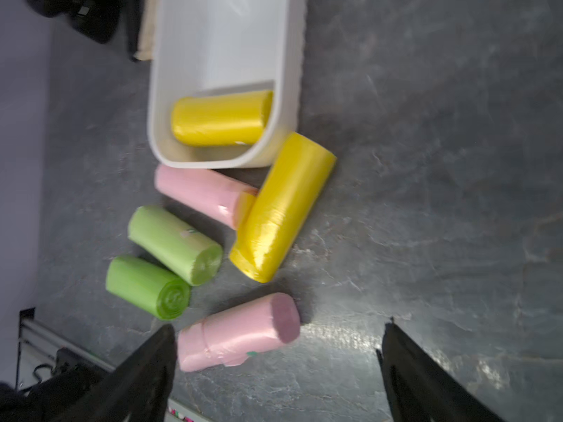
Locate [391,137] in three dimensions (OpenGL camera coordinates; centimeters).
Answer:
(9.7, 6.1, -21.0)

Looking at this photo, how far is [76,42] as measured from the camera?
47.3 centimetres

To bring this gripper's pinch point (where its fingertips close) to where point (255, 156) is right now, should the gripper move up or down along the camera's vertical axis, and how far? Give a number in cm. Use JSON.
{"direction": "up", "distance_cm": 9.2}

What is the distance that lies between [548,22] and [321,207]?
0.204m

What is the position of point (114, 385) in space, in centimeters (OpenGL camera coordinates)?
(-4.4, -4.3, -6.2)

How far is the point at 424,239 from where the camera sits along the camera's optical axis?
0.197 meters

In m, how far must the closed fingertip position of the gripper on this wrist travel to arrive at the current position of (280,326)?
0.122

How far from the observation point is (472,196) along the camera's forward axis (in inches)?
7.28

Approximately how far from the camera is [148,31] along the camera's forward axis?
1.179 ft

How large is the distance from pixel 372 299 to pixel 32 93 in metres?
0.828

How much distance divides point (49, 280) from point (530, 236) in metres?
0.730

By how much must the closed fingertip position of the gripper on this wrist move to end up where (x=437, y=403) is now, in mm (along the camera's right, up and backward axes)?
(37, 9, 42)

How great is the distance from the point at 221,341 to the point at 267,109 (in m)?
0.208

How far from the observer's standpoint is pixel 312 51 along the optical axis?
24.4 cm

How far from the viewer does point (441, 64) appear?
0.196 m

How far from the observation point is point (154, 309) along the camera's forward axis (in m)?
0.271

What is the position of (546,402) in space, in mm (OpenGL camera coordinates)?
(176, -119, -164)

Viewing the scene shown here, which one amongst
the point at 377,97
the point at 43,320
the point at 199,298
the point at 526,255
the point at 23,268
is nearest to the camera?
the point at 526,255

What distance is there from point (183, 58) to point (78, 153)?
0.332 m

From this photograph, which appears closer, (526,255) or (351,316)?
(526,255)

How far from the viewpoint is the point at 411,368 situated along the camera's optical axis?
6.7 cm

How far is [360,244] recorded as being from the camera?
0.218 meters

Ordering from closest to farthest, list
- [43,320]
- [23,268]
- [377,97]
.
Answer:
[377,97]
[43,320]
[23,268]

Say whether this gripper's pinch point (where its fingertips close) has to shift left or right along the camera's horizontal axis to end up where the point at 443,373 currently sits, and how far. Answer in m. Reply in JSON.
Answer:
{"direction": "right", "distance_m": 0.042}

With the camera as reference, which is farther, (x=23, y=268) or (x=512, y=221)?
(x=23, y=268)

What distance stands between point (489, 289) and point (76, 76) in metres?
0.712

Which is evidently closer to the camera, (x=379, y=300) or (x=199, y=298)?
(x=379, y=300)
